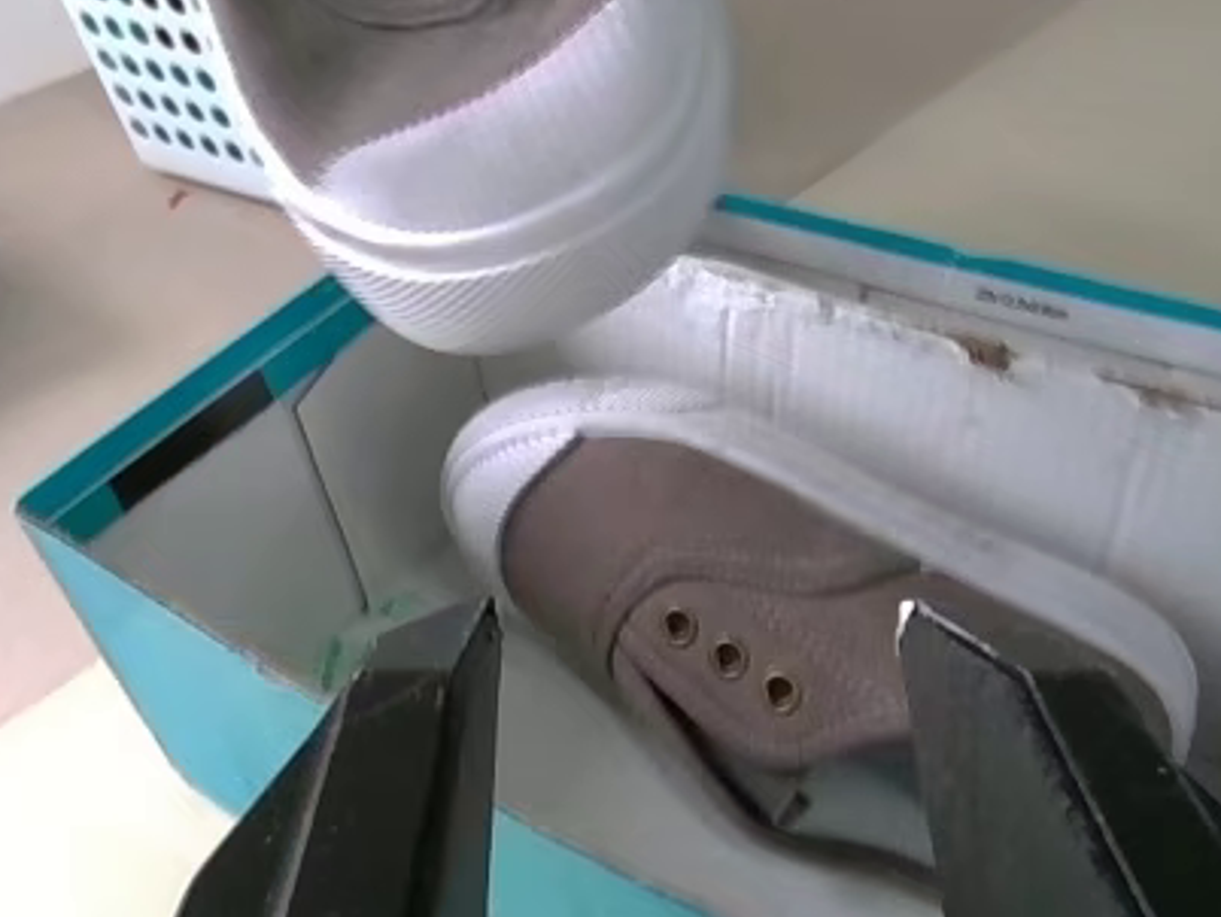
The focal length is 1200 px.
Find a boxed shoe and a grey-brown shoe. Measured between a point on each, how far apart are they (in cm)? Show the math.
Boxed shoe: at (1201, 490), depth ≈ 21.3 cm
Grey-brown shoe: at (709, 560), depth ≈ 23.3 cm
Gap across the image ≈ 8.8 cm
Depth gap = 23.3 − 21.3 = 2.0 cm
Total distance = √(gap across the image² + depth gap²) = √(8.8² + 2.0²) = 9.0 cm
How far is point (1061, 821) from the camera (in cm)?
7.0
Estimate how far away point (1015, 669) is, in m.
0.081
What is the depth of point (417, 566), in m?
0.306
